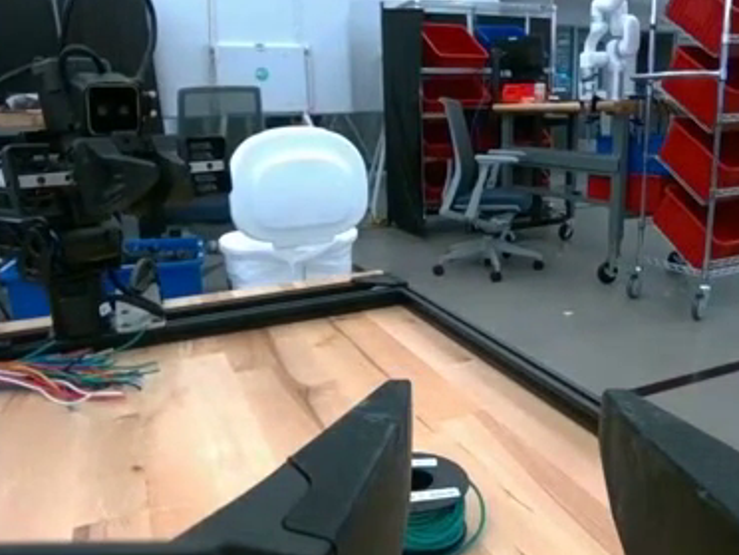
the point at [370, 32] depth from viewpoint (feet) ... 17.3
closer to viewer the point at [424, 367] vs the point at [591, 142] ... point at [424, 367]
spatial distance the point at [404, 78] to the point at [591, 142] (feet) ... 5.4
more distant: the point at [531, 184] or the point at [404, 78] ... point at [404, 78]
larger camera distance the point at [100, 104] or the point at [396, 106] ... point at [396, 106]
